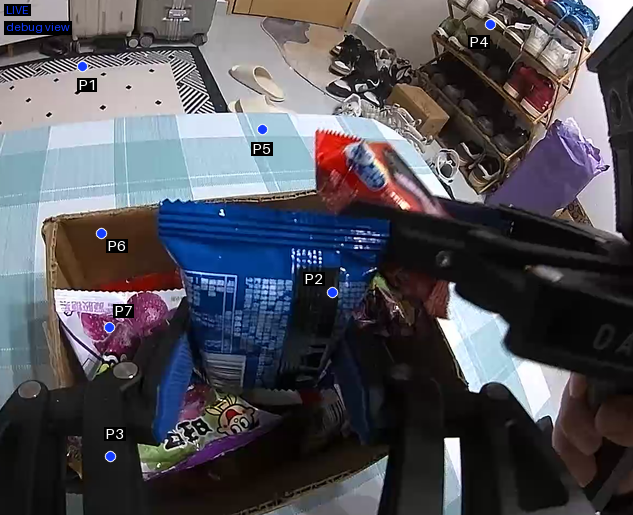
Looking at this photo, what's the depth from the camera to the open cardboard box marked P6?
17.3 centimeters
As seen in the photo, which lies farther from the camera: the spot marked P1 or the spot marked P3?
the spot marked P1
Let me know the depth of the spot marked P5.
42.3 centimeters
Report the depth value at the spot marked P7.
14.0 centimeters
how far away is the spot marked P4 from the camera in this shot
133.8 centimeters
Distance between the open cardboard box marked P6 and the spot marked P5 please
30.4 centimeters
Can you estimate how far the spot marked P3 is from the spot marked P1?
168.4 centimeters
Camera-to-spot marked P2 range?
9.2 centimeters
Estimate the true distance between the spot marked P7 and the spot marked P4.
208.8 centimeters
